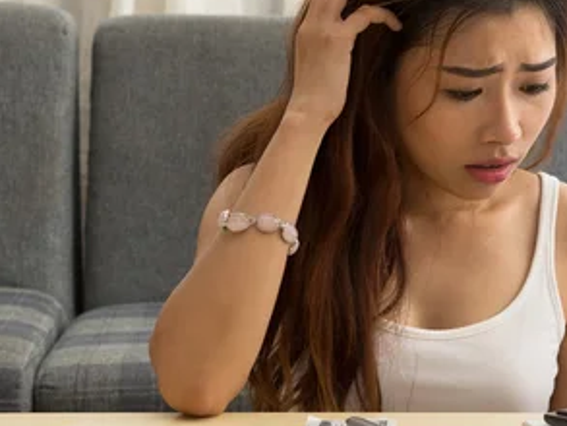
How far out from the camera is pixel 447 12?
1.56m

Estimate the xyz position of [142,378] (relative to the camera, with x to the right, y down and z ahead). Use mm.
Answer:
(-212, 249, 2245)

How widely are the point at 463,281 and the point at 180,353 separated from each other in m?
0.38

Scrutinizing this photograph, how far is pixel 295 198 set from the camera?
1506mm

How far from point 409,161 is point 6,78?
4.47ft

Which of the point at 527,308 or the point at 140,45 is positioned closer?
the point at 527,308

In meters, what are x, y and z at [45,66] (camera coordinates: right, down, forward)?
(-0.46, -0.28, 2.88)

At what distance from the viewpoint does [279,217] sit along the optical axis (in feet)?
4.90

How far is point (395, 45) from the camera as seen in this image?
1.60 metres

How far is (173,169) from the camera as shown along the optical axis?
286 cm

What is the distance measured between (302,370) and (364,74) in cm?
34

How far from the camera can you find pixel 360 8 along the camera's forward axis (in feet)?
5.18

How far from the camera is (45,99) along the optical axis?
9.42 ft

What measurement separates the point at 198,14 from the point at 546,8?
147 cm

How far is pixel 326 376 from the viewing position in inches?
62.1

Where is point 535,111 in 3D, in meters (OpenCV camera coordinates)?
(0.26, -0.10, 1.50)

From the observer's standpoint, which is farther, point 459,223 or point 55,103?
point 55,103

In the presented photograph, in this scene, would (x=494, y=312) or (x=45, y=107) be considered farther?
(x=45, y=107)

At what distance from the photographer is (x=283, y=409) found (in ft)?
5.49

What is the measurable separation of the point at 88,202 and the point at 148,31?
351 mm

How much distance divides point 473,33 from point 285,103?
26cm
